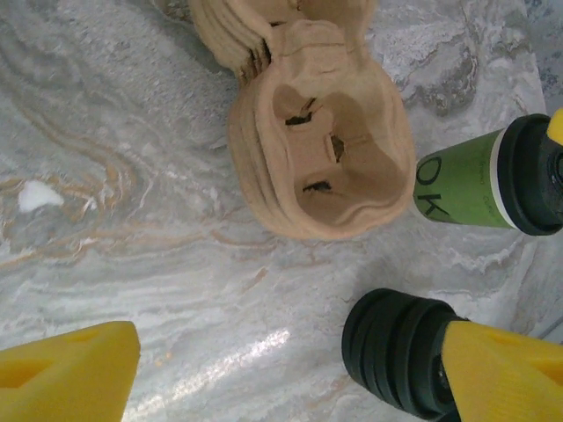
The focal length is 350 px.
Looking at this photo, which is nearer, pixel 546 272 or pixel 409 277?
pixel 409 277

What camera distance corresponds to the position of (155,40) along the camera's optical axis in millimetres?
235

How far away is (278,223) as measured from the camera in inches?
7.77

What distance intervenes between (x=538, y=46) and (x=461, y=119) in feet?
0.728

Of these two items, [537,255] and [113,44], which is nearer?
[113,44]

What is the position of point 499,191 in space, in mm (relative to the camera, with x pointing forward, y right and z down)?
(240, 150, -14)

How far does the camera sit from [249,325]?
25.7 cm

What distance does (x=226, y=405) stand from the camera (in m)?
0.246

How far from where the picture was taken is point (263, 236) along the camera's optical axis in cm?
26.6

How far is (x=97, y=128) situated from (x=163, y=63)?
0.210ft

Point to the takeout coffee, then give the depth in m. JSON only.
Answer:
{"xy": [466, 180], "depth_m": 0.264}

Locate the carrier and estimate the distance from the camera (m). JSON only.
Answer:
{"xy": [321, 149], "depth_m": 0.241}

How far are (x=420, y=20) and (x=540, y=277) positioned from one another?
35.2 cm

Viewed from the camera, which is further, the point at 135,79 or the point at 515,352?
the point at 135,79

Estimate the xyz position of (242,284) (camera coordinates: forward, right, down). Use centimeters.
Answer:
(25.6, -3.2, 5.4)

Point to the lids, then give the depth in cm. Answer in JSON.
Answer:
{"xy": [396, 352], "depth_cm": 25.0}

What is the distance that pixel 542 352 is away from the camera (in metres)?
0.071

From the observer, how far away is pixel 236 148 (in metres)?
0.202

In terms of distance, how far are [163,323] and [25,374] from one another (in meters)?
0.167

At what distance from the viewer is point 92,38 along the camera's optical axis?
217mm
